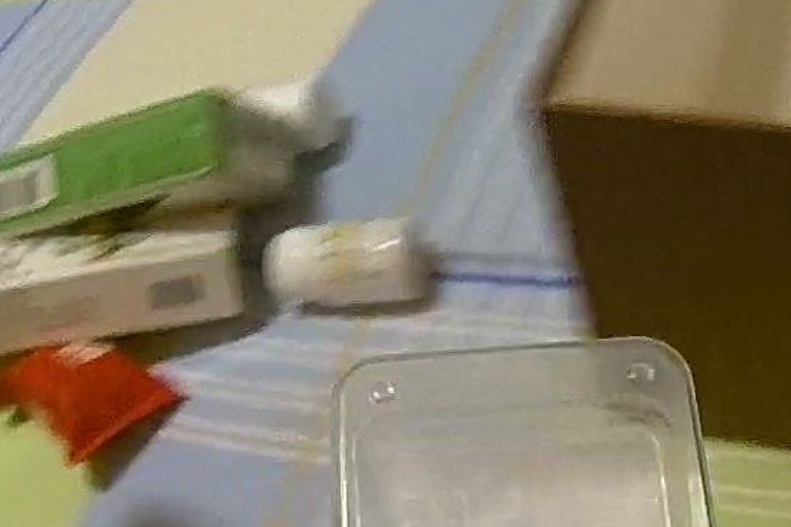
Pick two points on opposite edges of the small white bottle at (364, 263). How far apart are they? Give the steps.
Physical size: about 5.6 cm
Edges: (264, 271), (428, 259)
Size in the image = sqrt((428 - 264)^2 + (271 - 259)^2) = 164 px
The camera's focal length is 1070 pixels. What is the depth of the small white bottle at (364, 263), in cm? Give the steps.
Distance from the camera = focal length * physical size / size in the image = 1070 * 5.6 / 164 = 36.5 cm
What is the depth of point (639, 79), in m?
0.292
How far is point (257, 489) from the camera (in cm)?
32.0
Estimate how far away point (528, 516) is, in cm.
13.7
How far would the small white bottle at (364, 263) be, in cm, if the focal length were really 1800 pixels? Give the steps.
Distance from the camera = focal length * physical size / size in the image = 1800 * 5.6 / 164 = 61.5 cm
